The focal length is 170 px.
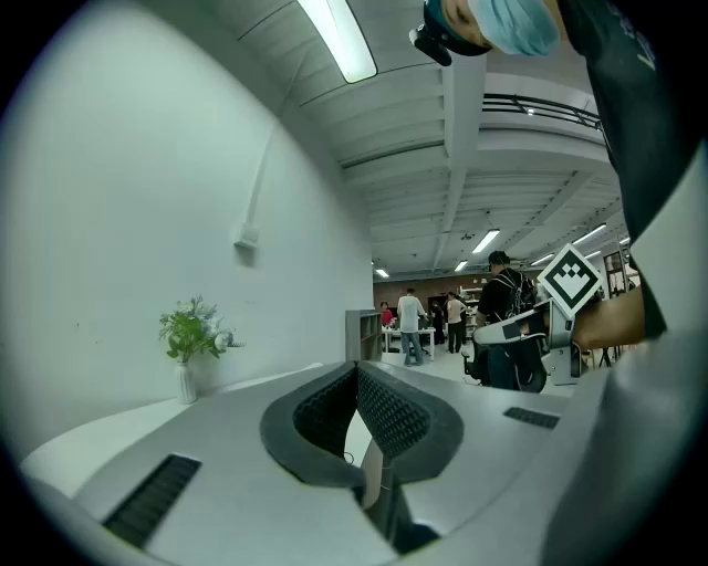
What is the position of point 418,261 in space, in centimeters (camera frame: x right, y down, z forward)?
(204.5, -65.1, 510.2)

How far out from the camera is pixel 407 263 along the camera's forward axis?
5167 millimetres

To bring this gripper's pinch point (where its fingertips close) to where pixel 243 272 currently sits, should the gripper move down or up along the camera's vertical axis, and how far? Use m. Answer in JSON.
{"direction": "up", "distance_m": 0.093}

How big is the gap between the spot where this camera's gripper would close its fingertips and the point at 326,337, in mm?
1204

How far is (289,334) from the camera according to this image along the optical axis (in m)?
0.866

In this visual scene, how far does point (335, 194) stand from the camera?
157.2cm

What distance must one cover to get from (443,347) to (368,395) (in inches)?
201.79

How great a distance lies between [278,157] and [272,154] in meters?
0.050

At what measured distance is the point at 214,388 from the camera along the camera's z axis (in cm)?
43.8

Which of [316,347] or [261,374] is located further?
[316,347]

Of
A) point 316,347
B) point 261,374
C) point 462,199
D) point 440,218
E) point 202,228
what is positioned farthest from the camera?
point 440,218

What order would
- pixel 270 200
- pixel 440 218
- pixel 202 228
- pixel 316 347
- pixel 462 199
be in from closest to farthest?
pixel 202 228
pixel 270 200
pixel 316 347
pixel 462 199
pixel 440 218

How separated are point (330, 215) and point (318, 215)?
218 mm

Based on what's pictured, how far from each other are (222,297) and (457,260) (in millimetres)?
5286

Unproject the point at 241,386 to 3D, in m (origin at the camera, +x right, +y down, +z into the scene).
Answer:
(-0.430, 0.401, 0.509)

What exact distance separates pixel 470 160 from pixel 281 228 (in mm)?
1924

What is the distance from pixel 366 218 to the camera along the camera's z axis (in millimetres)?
2651

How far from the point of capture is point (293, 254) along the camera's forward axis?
0.950 meters

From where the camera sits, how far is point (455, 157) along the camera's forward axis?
4.280 ft

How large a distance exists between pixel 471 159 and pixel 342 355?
2341 millimetres

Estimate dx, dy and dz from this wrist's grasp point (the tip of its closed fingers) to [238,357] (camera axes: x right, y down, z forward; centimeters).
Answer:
(-47.6, 25.4, 45.5)

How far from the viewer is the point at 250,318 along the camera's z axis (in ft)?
2.123

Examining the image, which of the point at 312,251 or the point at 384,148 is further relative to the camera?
the point at 384,148

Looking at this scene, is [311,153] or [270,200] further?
[311,153]

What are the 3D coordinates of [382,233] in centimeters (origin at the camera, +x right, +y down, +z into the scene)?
(61.9, -107.0, 360.8)

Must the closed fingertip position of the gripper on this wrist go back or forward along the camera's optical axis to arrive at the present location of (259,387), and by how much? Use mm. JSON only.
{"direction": "back", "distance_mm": 40}

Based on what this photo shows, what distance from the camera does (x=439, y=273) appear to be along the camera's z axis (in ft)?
15.497
